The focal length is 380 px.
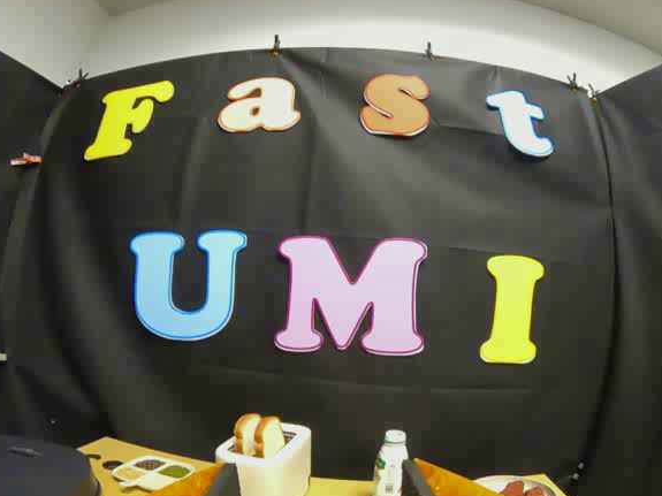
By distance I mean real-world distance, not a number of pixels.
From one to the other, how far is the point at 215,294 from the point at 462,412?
2.332 feet

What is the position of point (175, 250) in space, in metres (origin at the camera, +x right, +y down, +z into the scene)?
(-0.407, -0.003, 0.909)

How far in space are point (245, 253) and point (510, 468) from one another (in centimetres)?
97.7

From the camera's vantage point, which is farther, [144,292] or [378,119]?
[378,119]

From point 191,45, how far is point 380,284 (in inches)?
49.56

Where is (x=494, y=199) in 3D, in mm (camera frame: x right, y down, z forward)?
(445, -162, 933)

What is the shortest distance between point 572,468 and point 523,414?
32.0cm

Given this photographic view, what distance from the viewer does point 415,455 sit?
764 millimetres

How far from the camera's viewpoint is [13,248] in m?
0.779

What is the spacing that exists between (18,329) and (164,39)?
52.97 inches

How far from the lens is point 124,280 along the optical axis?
2.925ft

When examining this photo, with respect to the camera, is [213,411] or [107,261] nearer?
[213,411]

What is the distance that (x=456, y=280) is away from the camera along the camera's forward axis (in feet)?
2.880

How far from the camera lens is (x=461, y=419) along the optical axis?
2.574ft

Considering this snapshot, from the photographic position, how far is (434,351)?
83.4cm

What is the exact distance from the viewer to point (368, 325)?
85.7 centimetres

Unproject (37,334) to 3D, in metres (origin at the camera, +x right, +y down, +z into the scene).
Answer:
(-0.831, 0.237, 0.765)

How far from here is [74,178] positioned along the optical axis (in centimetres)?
96.8

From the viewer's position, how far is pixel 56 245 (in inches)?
34.25

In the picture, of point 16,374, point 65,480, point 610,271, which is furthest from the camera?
point 610,271

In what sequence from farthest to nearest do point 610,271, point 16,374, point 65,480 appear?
point 610,271 > point 16,374 > point 65,480

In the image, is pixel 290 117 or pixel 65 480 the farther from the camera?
pixel 290 117

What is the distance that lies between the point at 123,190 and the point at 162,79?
49.3cm
